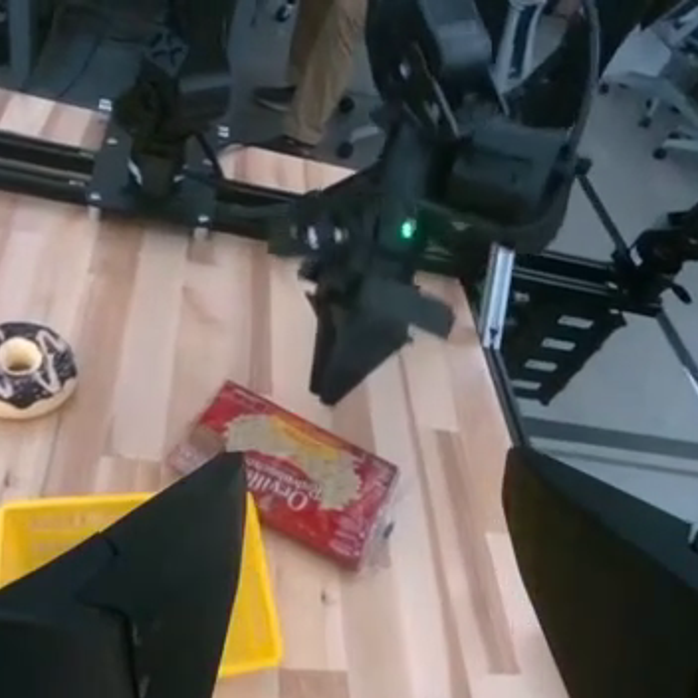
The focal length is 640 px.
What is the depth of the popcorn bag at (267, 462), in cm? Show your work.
Real span: about 17.4 cm
Edges: (197, 425), (390, 527)
Apparent span = sqrt((390 - 197)^2 + (527 - 425)^2) = 218 px
Distance from the camera = focal length * real span / apparent span = 640 * 17.4 / 218 = 51.1 cm
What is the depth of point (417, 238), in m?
0.441
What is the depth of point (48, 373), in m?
0.477
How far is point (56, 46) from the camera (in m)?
2.210
